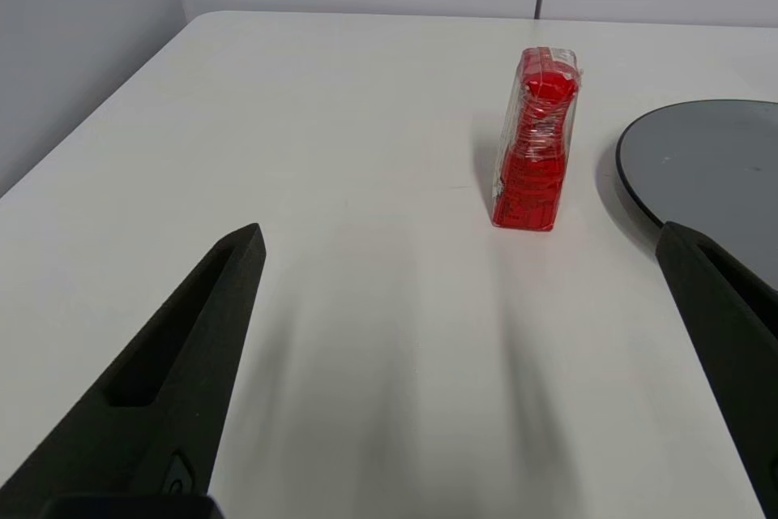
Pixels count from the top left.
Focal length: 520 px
length (the milk near <536, 139>):
9.6 centimeters
the milk near <536, 139> - width:
3.5 centimeters
the milk near <536, 139> depth (from camera):
26.0 centimeters
